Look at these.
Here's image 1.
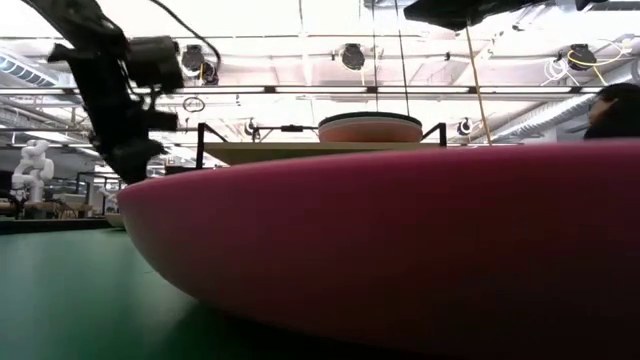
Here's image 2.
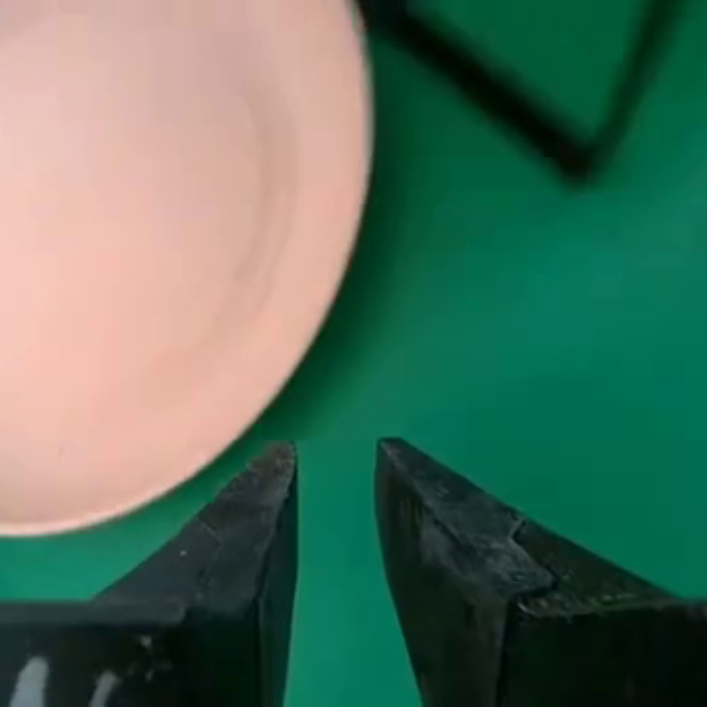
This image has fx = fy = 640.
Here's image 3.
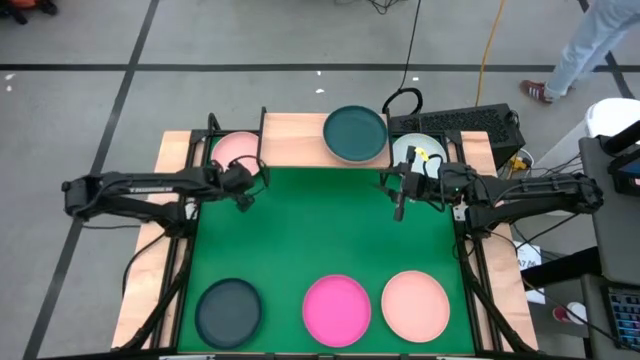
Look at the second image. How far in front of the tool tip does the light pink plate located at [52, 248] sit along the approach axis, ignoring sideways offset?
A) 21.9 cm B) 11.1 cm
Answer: B)
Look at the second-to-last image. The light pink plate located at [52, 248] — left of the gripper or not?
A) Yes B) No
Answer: A)
